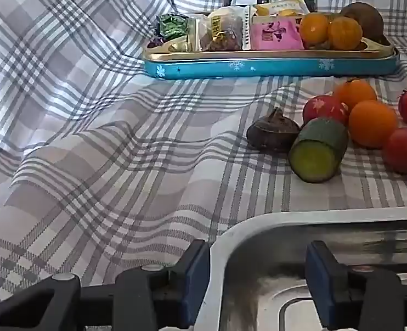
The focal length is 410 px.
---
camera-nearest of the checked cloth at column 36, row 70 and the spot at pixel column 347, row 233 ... The spot at pixel column 347, row 233
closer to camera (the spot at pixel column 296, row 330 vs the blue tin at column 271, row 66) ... The spot at pixel column 296, row 330
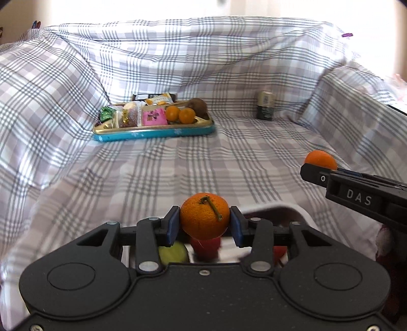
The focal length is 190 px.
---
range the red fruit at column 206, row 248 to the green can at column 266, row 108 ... 48.1 centimeters
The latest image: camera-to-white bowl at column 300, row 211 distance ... 24.1 centimeters
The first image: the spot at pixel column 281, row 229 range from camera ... 22.5 centimeters
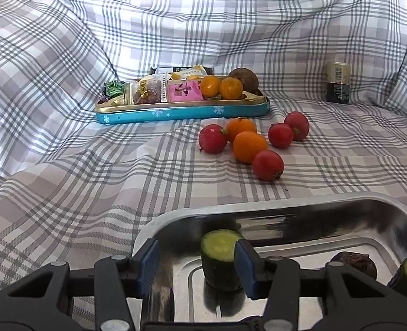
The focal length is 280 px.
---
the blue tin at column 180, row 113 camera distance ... 43.4 centimeters
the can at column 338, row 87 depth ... 53.5 centimeters
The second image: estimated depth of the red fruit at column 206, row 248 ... 20.2 centimeters
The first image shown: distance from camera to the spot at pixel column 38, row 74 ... 39.8 centimeters
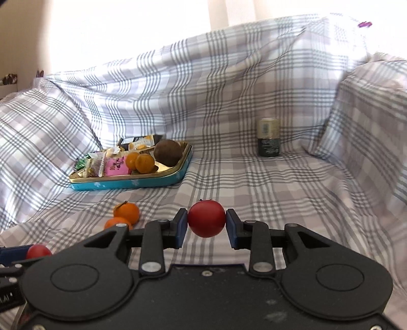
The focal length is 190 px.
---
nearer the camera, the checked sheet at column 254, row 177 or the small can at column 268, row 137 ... The checked sheet
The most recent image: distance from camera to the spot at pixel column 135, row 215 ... 25.4 centimeters
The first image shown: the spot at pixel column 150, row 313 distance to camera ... 8.1 centimeters
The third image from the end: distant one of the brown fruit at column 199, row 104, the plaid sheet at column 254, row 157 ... The brown fruit
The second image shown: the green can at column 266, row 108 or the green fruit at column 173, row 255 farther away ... The green can
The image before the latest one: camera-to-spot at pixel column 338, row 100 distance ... 54.1 centimeters
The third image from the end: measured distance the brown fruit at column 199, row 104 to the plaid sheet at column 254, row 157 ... 19.4 centimeters
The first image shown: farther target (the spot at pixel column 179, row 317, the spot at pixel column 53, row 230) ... The spot at pixel column 53, row 230
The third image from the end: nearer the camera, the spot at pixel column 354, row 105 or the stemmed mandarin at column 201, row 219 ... The stemmed mandarin at column 201, row 219
